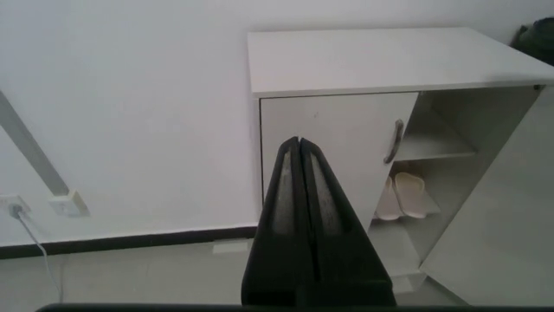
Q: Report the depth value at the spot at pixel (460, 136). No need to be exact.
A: approx. 69 cm
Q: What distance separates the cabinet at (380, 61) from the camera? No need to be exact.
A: approx. 48 cm
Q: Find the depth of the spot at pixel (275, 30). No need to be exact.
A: approx. 62 cm
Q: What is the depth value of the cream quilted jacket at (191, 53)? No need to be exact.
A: no cream quilted jacket in view
